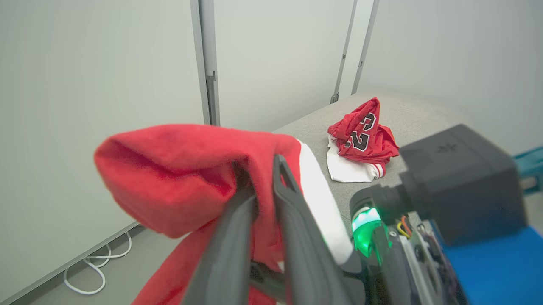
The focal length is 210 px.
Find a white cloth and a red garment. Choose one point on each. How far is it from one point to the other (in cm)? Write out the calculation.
White cloth: at (349, 170), depth ≈ 47.7 cm
Red garment: at (365, 142), depth ≈ 46.9 cm
Gap across the image ≈ 7.3 cm
Depth gap = 47.7 − 46.9 = 0.8 cm
Straight-line distance = √(gap across the image² + depth gap²) = √(7.3² + 0.8²) = 7.3 cm
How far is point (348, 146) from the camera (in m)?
0.488
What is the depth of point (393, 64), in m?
1.245
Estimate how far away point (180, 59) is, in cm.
59.9
